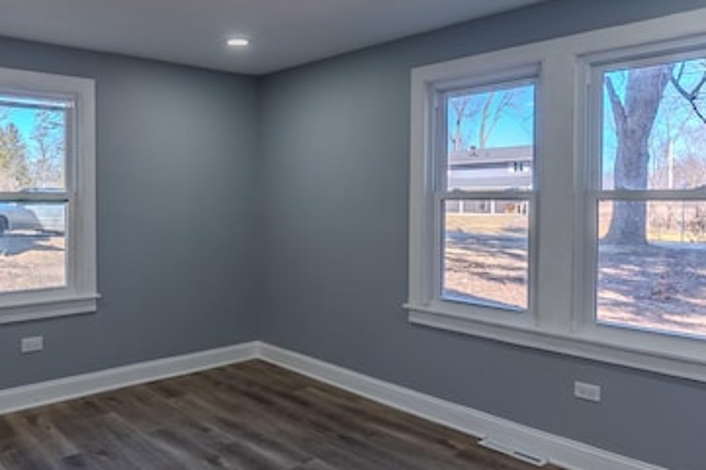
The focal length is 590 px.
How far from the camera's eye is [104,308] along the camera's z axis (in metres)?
4.27

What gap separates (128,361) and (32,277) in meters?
1.00

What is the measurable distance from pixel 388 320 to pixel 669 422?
1733 mm

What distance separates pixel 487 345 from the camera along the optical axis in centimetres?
385

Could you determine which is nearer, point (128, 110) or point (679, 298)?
point (679, 298)

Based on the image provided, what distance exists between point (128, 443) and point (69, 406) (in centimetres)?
82

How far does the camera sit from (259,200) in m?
5.31

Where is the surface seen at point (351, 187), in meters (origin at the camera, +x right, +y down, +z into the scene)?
(-0.04, -0.37, 4.59)

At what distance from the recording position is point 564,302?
3.53 meters

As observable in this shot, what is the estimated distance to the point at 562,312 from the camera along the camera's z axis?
3542mm

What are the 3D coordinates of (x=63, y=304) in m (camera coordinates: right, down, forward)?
(-2.09, 0.51, 4.02)

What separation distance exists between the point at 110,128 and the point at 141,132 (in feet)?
0.88

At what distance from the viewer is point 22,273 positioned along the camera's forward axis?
12.7ft

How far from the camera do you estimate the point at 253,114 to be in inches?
206

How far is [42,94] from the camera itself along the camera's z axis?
3860mm

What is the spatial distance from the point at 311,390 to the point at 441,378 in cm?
103

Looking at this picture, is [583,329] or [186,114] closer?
[583,329]

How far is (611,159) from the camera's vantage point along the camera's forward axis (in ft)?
11.3

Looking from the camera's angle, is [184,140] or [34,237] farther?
[184,140]

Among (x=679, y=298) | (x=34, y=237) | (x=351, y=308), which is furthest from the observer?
(x=351, y=308)

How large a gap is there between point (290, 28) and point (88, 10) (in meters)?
1.26

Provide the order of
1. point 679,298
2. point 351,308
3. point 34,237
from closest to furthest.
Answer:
point 679,298 < point 34,237 < point 351,308

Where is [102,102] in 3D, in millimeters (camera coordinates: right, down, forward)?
(-1876, -990, 4173)
